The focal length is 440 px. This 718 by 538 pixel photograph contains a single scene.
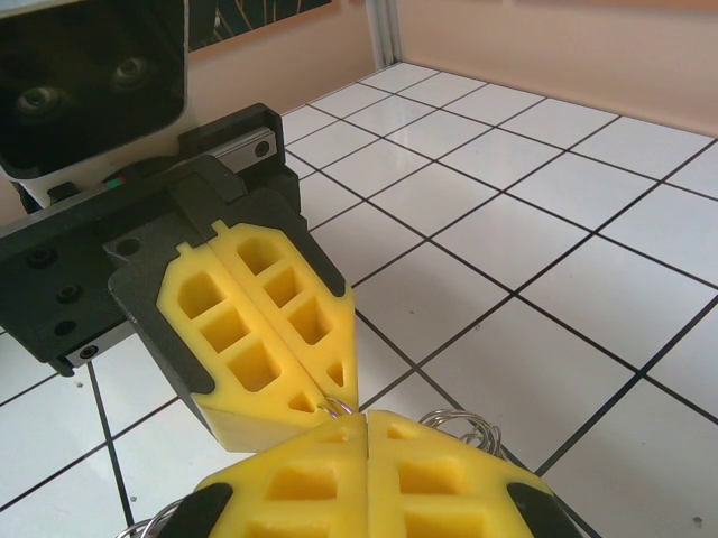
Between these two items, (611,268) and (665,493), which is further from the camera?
(611,268)

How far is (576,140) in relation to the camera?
0.484 metres

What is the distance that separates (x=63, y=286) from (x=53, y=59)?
0.060 meters

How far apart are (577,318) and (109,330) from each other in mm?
293

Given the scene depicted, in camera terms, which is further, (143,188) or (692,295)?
(692,295)

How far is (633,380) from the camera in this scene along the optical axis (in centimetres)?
27.3

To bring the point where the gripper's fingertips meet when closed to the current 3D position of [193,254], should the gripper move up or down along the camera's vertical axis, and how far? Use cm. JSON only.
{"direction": "up", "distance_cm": 3.9}

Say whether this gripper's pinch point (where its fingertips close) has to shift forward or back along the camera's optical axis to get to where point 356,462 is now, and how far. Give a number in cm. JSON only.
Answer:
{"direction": "back", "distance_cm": 2.4}

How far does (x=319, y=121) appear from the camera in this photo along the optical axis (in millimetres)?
652

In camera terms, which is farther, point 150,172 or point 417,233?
point 417,233

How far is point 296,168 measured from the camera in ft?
1.833

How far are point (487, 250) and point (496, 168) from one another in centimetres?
13.5

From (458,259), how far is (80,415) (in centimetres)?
32.5

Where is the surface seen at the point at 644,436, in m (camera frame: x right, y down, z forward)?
(0.162, 0.092, 0.248)

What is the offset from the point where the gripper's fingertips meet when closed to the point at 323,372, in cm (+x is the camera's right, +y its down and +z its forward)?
(-1.1, -0.9, 1.9)

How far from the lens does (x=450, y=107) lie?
1.993 ft

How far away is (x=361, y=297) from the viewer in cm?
37.0

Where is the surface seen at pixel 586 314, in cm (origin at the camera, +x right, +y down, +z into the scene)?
(16.3, 2.9, 31.6)

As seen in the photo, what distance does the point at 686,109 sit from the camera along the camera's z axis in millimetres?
482

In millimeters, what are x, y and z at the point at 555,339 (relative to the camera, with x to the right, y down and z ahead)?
(137, 45, 306)

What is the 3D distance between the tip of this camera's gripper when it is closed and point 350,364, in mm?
25

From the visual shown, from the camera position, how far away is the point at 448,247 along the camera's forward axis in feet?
1.302

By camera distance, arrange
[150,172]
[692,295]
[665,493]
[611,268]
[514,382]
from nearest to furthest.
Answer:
[150,172] → [665,493] → [514,382] → [692,295] → [611,268]

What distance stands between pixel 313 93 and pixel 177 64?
731 millimetres

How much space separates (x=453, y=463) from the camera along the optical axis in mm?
70

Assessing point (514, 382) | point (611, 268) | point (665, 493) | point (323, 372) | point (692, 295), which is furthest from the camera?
point (611, 268)

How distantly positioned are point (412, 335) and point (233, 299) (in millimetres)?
232
